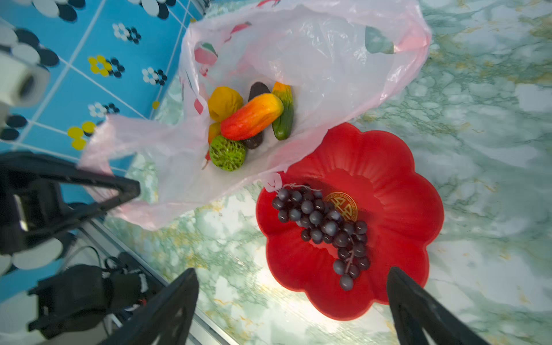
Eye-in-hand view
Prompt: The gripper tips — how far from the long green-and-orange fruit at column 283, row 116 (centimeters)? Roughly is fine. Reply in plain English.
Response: I estimate 31 cm.

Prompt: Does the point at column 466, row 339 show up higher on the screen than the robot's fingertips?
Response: No.

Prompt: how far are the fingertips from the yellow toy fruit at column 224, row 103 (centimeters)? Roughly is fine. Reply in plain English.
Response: 33 cm.

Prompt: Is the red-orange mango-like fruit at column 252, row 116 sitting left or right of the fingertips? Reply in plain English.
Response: My answer: left.

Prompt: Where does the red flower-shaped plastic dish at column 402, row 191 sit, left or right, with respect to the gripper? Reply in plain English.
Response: Right!

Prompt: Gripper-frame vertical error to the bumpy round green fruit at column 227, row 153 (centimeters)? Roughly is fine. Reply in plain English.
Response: Go 5 cm down.

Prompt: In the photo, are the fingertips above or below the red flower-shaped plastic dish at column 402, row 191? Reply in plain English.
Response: In the photo, the fingertips are below the red flower-shaped plastic dish at column 402, row 191.

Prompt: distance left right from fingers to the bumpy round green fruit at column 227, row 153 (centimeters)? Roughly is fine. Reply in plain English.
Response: About 12 cm to the left.

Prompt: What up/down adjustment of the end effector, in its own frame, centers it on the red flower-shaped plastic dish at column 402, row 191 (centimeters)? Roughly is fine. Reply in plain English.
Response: The gripper should go 6 cm down.

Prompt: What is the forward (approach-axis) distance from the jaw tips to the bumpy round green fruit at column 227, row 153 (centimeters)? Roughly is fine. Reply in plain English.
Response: About 28 cm along the axis.

